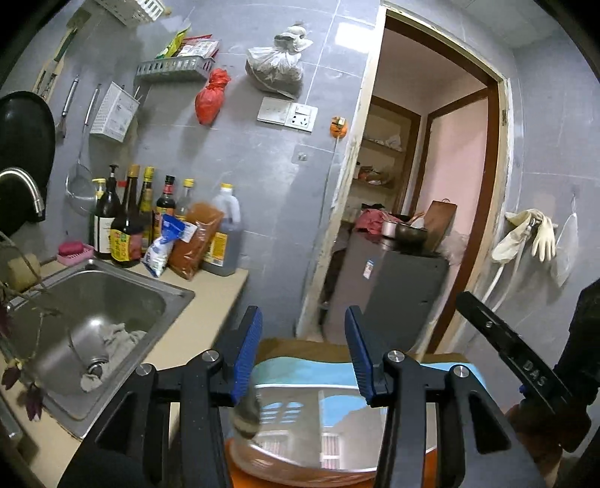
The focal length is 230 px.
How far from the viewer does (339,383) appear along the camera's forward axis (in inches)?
12.47

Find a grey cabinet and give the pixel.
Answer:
(398,293)

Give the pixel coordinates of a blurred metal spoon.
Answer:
(246, 411)

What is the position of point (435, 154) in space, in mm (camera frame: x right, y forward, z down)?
(1096, 1523, -812)

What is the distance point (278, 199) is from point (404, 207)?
159.9 cm

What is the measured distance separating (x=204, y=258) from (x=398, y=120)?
214.1cm

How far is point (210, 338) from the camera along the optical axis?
367 mm

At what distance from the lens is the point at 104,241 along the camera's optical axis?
1.510 feet

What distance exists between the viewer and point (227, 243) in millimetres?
607

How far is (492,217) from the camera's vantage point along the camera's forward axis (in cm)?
74.8

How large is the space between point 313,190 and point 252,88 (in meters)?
0.39

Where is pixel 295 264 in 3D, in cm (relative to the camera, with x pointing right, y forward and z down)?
(-1.8, 73.7, 3.4)

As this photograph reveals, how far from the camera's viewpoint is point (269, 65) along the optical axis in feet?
1.58

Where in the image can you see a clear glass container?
(311, 432)

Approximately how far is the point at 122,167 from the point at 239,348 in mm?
827

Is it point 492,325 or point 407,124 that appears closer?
point 492,325

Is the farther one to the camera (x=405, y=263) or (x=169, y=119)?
(x=405, y=263)

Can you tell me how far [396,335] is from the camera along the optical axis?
1276 millimetres

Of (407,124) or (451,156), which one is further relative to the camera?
(407,124)

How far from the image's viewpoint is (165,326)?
0.35 m

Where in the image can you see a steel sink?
(94, 300)
